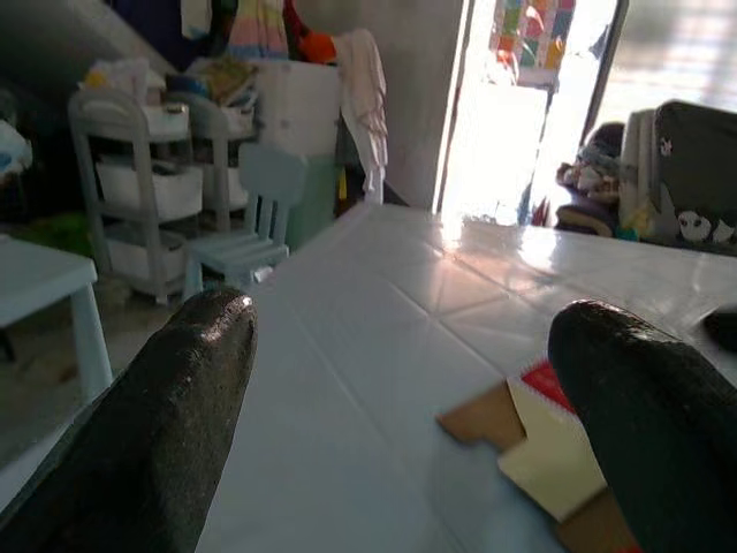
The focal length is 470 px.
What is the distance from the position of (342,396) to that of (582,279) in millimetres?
360

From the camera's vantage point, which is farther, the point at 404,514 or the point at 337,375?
the point at 337,375

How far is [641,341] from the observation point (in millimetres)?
78

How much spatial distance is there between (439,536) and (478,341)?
0.618ft

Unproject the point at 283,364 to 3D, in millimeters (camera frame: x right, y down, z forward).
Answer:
(-60, 61, 317)

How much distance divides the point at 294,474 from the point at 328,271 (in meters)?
0.27

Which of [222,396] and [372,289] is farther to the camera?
[372,289]

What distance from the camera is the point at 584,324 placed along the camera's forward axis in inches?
3.60

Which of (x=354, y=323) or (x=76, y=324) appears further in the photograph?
(x=76, y=324)

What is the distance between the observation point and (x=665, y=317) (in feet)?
1.48

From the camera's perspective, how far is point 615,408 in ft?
0.26

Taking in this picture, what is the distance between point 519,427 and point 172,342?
0.770 ft

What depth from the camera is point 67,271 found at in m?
0.98

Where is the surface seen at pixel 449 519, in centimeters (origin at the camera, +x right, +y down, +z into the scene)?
(3.5, 11.2, 21.3)

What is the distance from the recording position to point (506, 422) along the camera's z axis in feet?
0.88

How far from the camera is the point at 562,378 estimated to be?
0.10 m

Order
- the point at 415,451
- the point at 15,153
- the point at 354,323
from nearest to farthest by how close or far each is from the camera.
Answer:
the point at 415,451 → the point at 354,323 → the point at 15,153

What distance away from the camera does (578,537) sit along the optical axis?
20.5 cm

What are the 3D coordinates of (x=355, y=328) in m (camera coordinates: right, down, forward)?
(-0.014, 0.043, 0.374)

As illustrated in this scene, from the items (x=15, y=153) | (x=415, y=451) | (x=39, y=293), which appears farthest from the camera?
(x=15, y=153)

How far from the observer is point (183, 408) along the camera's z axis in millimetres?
67

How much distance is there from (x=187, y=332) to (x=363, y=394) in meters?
0.23

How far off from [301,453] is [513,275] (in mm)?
350
